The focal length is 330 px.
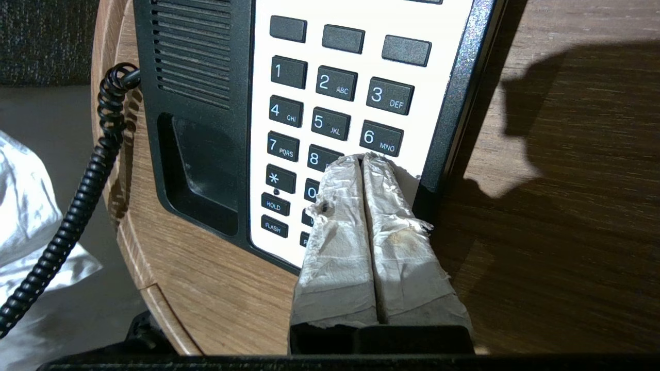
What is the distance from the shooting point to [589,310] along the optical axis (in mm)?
134

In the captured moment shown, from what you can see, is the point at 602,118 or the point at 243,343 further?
the point at 243,343

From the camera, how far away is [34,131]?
0.433m

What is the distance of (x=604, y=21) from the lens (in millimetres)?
110

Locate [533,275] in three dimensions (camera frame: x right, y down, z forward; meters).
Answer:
(0.087, 0.038, 0.141)

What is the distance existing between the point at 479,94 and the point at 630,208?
0.225 ft

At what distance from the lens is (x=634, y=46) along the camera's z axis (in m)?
0.108

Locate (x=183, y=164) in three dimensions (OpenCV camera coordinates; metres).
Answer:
(-0.081, -0.013, 0.184)

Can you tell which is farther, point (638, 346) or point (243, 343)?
point (243, 343)

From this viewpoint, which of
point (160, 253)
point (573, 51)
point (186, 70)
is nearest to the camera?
point (573, 51)

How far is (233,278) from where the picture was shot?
0.227m

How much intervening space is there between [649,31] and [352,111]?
0.325 ft

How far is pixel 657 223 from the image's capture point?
117 millimetres

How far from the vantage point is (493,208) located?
0.141 metres

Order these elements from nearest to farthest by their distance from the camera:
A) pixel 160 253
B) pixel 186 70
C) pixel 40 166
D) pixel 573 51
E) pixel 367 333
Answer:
pixel 367 333 < pixel 573 51 < pixel 186 70 < pixel 160 253 < pixel 40 166

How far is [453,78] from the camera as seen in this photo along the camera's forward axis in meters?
0.096

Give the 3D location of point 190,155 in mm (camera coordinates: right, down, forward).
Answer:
(-75, -17, 177)

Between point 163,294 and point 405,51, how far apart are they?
0.870 ft

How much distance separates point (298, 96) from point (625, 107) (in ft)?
0.376

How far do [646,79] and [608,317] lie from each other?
0.091m

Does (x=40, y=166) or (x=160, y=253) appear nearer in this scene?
(x=160, y=253)

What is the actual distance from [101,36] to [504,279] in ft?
0.925

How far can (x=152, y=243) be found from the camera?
0.259m
